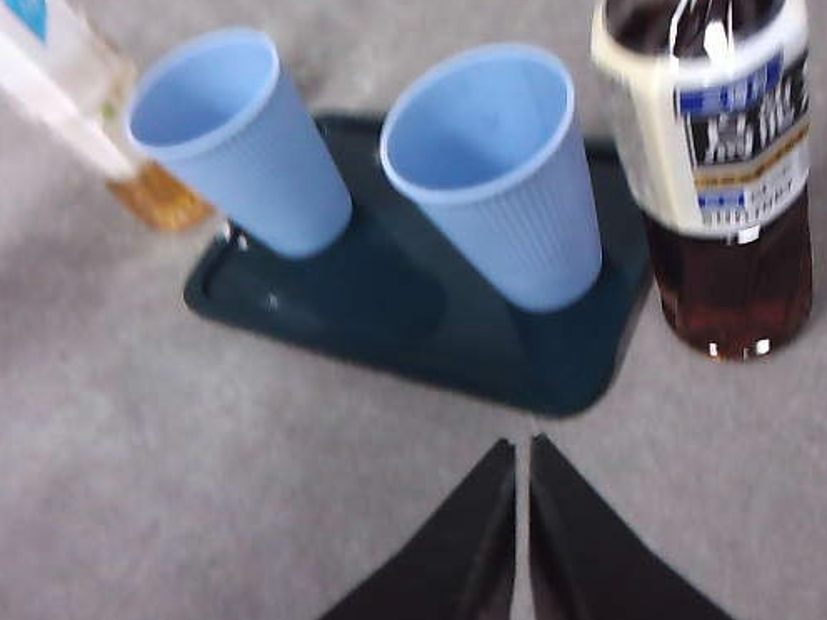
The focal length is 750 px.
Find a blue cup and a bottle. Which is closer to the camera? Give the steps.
Blue cup: at (217, 110), depth ~ 40.6 cm
Bottle: at (699, 39), depth ~ 19.3 cm
Depths: 19.3 < 40.6
Closer: bottle
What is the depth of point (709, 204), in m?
0.234
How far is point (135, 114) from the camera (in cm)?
37.2
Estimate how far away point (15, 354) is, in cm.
46.5
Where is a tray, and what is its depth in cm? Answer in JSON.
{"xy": [389, 300], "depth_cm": 39.7}
